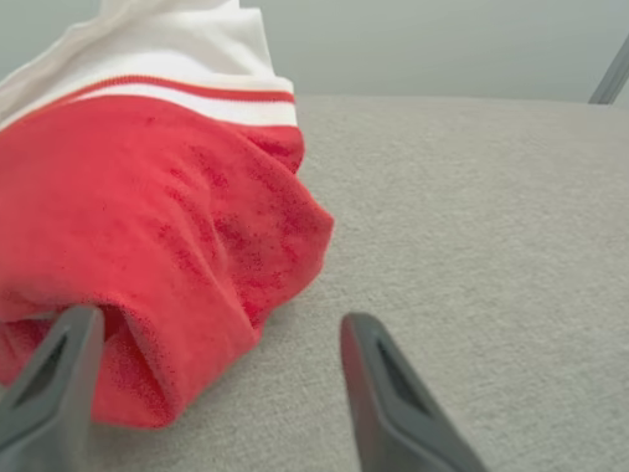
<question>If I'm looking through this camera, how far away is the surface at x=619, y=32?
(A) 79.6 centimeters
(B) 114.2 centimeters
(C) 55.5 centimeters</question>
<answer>B</answer>
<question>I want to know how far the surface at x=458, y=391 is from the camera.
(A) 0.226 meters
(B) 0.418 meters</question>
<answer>A</answer>
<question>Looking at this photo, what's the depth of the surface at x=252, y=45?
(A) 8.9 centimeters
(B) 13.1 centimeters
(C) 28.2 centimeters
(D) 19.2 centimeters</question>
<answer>D</answer>
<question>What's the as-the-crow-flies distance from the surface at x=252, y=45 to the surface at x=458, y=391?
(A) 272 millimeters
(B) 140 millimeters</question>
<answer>B</answer>
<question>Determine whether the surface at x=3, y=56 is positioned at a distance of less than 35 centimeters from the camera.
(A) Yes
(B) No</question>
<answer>B</answer>
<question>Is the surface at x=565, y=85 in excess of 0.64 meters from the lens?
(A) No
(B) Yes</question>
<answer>B</answer>
